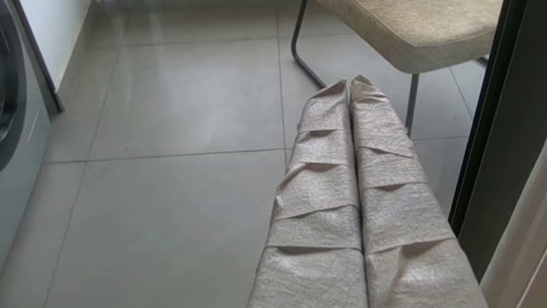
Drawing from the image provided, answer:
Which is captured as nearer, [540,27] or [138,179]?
[540,27]

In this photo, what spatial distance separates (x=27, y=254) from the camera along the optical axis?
1254mm

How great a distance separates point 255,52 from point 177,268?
70.3 centimetres

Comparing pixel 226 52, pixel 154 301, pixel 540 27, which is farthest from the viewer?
pixel 226 52

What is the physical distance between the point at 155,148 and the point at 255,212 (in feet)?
1.087

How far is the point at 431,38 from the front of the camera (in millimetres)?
1149

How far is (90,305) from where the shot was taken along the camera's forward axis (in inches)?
45.71

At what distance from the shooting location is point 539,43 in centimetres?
48.9

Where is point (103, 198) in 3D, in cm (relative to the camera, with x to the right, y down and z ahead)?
(-40.2, 10.3, 133.3)

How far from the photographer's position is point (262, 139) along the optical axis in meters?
1.415

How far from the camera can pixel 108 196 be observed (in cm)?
133.6

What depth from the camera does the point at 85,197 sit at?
1341 millimetres

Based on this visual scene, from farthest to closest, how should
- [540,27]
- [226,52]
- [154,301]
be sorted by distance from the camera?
[226,52], [154,301], [540,27]

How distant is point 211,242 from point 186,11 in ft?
2.805

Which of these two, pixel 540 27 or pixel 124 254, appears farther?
pixel 124 254

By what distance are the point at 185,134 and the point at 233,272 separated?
0.424 metres

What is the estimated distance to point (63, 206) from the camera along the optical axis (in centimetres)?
132.8

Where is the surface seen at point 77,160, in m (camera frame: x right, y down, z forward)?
(-0.494, 0.015, 1.413)

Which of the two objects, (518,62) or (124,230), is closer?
(518,62)

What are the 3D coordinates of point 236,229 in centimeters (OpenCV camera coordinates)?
(-8.4, 16.9, 125.0)

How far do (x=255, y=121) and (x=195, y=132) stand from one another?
6.28 inches

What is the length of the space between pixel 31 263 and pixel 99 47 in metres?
0.715

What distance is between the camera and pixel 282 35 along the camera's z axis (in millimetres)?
1669
